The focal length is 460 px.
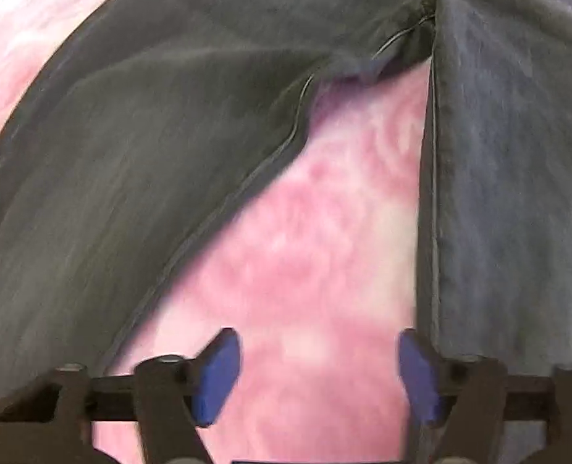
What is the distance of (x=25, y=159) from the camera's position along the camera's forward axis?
0.292 meters

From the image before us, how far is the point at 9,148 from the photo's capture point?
300 millimetres

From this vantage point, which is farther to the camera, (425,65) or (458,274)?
(425,65)

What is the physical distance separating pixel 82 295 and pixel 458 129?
0.230m

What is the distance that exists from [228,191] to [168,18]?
160 mm

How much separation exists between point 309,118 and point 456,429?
0.216m

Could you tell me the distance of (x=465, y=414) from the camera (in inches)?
2.96

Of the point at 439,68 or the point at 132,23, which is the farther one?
the point at 132,23

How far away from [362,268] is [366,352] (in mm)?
44

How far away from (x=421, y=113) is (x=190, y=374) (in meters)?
0.215

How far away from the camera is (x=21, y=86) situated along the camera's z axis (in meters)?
0.324

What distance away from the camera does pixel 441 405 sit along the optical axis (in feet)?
0.293

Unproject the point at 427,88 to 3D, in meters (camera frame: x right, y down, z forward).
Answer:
(0.085, -0.088, 0.263)

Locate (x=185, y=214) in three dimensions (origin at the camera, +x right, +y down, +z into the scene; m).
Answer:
(-0.056, -0.010, 0.251)

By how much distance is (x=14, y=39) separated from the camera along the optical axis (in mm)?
354

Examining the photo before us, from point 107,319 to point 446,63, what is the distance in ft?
0.802

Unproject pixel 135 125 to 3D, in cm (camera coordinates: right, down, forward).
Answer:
(-9.6, -6.7, 27.9)

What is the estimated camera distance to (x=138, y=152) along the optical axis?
0.271 meters

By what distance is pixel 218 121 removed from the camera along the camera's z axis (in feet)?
0.875

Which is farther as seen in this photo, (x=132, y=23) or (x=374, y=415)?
(x=132, y=23)

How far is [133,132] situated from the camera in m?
0.277
